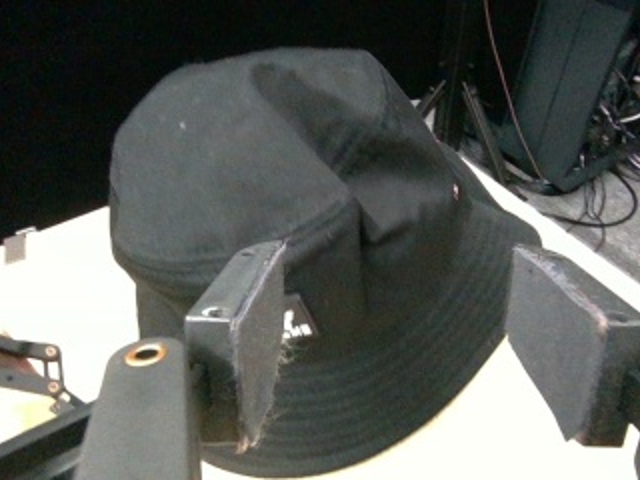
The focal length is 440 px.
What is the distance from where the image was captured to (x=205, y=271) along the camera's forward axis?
18.8cm

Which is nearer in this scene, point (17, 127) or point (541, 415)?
point (541, 415)

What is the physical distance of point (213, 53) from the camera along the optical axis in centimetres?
109.5

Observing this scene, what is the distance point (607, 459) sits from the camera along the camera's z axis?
296mm

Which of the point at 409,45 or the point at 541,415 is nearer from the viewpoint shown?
the point at 541,415

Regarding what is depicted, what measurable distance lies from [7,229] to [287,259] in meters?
1.202

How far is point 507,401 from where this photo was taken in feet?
1.089

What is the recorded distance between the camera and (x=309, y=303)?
200mm

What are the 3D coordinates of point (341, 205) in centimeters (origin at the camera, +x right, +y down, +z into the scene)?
(0.9, -1.5, 18.7)

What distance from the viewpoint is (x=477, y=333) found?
255 mm

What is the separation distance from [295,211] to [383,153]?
58mm

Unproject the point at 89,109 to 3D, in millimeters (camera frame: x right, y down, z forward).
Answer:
(-528, -301, 1035)

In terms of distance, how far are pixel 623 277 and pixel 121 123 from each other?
3.575ft

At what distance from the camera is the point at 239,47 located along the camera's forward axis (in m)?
1.117

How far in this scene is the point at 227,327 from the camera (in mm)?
69

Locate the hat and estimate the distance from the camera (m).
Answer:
[311, 231], 0.185 m

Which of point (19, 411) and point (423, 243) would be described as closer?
point (423, 243)

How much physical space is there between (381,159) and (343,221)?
0.047 meters
